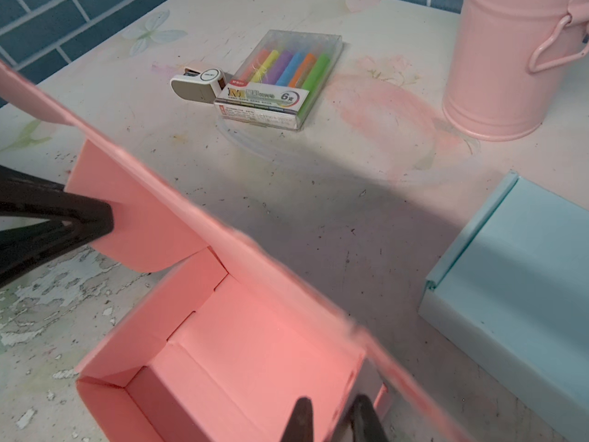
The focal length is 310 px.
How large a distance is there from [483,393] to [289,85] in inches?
12.54

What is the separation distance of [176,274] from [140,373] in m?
0.076

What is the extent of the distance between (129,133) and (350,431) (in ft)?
1.306

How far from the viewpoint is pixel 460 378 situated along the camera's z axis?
0.181m

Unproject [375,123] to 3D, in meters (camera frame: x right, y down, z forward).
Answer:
(0.085, -0.092, 0.315)

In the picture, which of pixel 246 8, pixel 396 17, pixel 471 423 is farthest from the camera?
pixel 246 8

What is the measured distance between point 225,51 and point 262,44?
0.073 m

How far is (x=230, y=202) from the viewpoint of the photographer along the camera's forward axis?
302 mm

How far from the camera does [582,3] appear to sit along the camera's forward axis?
0.181 m

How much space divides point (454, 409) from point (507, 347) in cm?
5.3

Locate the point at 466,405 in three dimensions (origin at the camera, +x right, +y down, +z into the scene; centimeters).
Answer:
(10.3, 10.4, 17.3)

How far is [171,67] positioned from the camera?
0.457 meters

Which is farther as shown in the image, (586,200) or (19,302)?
(19,302)

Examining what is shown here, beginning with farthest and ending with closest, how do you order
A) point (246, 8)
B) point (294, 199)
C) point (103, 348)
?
1. point (246, 8)
2. point (294, 199)
3. point (103, 348)

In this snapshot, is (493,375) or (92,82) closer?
(493,375)

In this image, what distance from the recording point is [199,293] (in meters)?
0.236

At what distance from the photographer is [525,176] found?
9.63 inches

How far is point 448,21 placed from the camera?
38.2cm

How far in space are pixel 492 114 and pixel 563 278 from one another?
0.150 meters

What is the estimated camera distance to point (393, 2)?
43.0 cm

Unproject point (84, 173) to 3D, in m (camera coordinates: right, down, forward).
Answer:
(-0.092, -0.019, 0.150)

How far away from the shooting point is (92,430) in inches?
8.68
